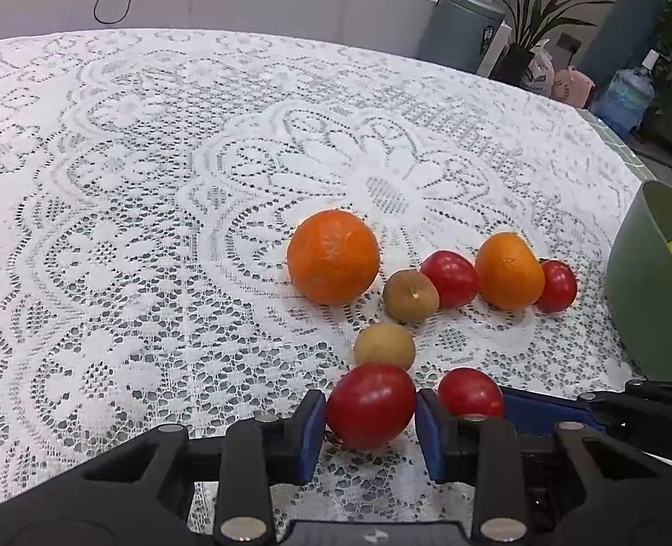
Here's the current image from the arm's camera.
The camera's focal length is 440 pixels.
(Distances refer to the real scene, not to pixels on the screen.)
What's the length of the vector from pixel (624, 245) to pixel (461, 6)? No need to be exact. Use a full sentence.
The 3D distance between pixel (624, 245) and pixel (461, 6) comes to 1.47 m.
In three-dimensional space, how far apart are pixel (478, 527) and pixel (80, 226)? No need to be exact. Use a full sentence.
Going straight from pixel (478, 527) to pixel (80, 226) covers 0.23 m.
What's the straight distance from pixel (13, 309) over to pixel (174, 154)? No need to be exact. Use a full sentence.
The Euclidean distance from pixel (13, 309) to pixel (174, 154) measures 0.14 m.
How much distance separates the camera from pixel (13, 309)? No need to be exact. Use a full sentence.
Along the camera's viewing axis, pixel (13, 309) is 0.17 m out.
How much more distant than pixel (624, 245) is pixel (461, 6)? No need to be exact. Use a full sentence.
The camera's distance to pixel (461, 6) is greater than its distance to pixel (624, 245) by 1.10 m.
Of pixel (80, 226) and pixel (174, 154), which is a longer way from the camera? Use a full sentence.
In this photo, of pixel (80, 226) and pixel (174, 154), the more distant one is pixel (174, 154).
Of the two, pixel (639, 322) and pixel (478, 527), which is closest to the camera? Use a full sentence.
Of pixel (478, 527) and pixel (639, 322), the one nearer the lens is pixel (478, 527).
